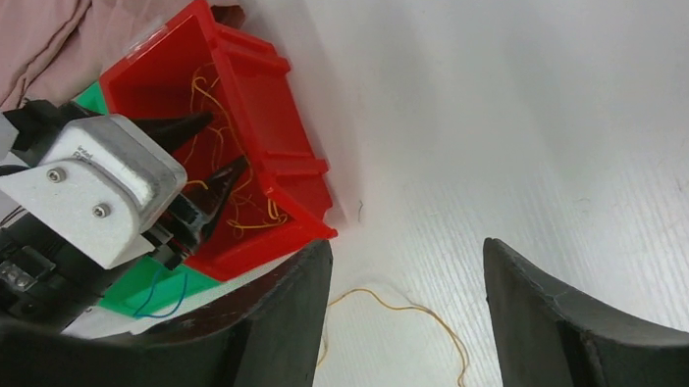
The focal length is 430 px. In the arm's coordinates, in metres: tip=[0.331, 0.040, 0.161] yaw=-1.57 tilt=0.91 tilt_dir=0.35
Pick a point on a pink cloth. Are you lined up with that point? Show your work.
Pink cloth: pixel (77, 8)
Where the gripper would land if lowered straight down: (495, 212)
Error right in the picture ≈ -0.344 m
Error up in the picture ≈ 0.166 m
Picture right, in the arm's axes = (cos(yaw), sin(yaw)) = (cos(-1.57), sin(-1.57)) = (0.001, -1.000)
Picture up, in the arm's axes = (-sin(yaw), cos(yaw)) = (1.000, 0.001)
Move = error right × picture right + error up × picture up = -0.344 × (0.001, -1.000) + 0.166 × (1.000, 0.001) = (0.166, 0.344) m
Goal = tip + move = (0.331, 0.040) + (0.166, 0.344) = (0.497, 0.384) m
Distance to move = √(0.166² + 0.344²) = 0.382 m
Lined up (within 0.02 m)? 0.382 ≥ 0.02, so no
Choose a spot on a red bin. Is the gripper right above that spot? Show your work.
Red bin: pixel (241, 246)
Where the gripper would land if lowered straight down: (495, 212)
Error right in the picture ≈ -0.182 m
Error up in the picture ≈ -0.029 m
Picture right, in the arm's axes = (cos(yaw), sin(yaw)) = (cos(-1.57), sin(-1.57)) = (0.001, -1.000)
Picture up, in the arm's axes = (-sin(yaw), cos(yaw)) = (1.000, 0.001)
Move = error right × picture right + error up × picture up = -0.182 × (0.001, -1.000) + (-0.029) × (1.000, 0.001) = (-0.029, 0.182) m
Goal = tip + move = (0.331, 0.040) + (-0.029, 0.182) = (0.302, 0.222) m
Distance to move = √((-0.029)² + 0.182²) = 0.184 m
Lined up (within 0.02 m)? 0.184 ≥ 0.02, so no
